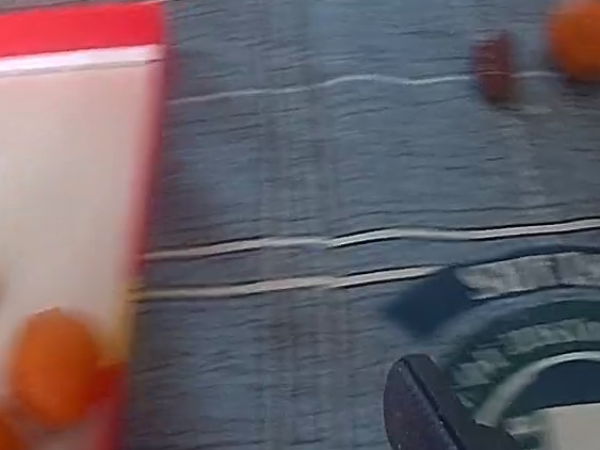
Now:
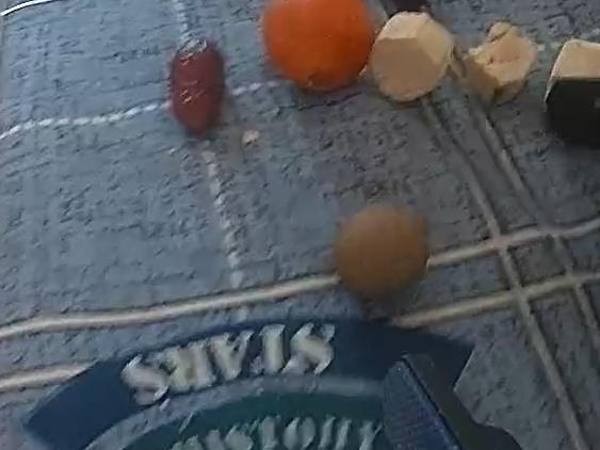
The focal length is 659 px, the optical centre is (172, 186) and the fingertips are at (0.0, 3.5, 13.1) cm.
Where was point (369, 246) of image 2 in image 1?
out of view
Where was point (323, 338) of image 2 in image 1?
out of view
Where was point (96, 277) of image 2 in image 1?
[432, 202]
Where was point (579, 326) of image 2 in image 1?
out of view
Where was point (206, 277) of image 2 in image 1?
[519, 210]
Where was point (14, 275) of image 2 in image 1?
[360, 194]
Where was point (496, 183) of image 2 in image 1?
out of view
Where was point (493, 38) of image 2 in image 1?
out of view
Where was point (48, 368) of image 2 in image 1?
[401, 268]
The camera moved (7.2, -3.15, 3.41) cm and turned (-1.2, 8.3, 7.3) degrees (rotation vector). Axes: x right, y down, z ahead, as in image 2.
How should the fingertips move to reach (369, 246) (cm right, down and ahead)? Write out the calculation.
In image 1: out of view, so can't triangulate
Depth by eye ≈ 14.2 cm
Right of the camera ≈ 4.4 cm
Down from the camera ≈ 1.3 cm
From the fingertips = (right, down, depth) - fingertips = (4.4, 1.3, 14.2) - (0.0, 3.5, 13.1) = (4.4, -2.2, 1.1) cm
Between the fingers? no
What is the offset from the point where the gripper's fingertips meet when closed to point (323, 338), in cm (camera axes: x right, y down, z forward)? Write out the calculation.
In image 1: out of view, so can't triangulate
Depth by eye ≈ 14.9 cm
Right of the camera ≈ 3.5 cm
Down from the camera ≈ 3.6 cm
From the fingertips = (right, down, depth) - fingertips = (3.5, 3.6, 14.9) - (0.0, 3.5, 13.1) = (3.5, 0.1, 1.8) cm
Between the fingers? no
